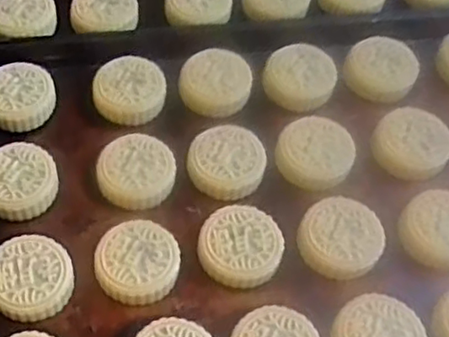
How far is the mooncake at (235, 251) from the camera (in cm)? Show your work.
Endpoints: (197, 247), (285, 247)
Actual size ≈ 7.6 cm
Size in the image = 285 − 197 = 88 px
Focal length ≈ 650 px
Depth = focal length × actual size ÷ size in the image = 650 × 7.6 ÷ 88 = 56.1 cm
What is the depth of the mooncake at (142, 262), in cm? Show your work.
Endpoints: (94, 262), (180, 262)
Actual size ≈ 7.4 cm
Size in the image = 180 − 94 = 86 px
Depth = focal length × actual size ÷ size in the image = 650 × 7.4 ÷ 86 = 55.9 cm
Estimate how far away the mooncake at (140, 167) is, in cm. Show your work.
Endpoints: (95, 171), (176, 171)
Actual size ≈ 7.5 cm
Size in the image = 176 − 95 = 81 px
Depth = focal length × actual size ÷ size in the image = 650 × 7.5 ÷ 81 = 60.2 cm
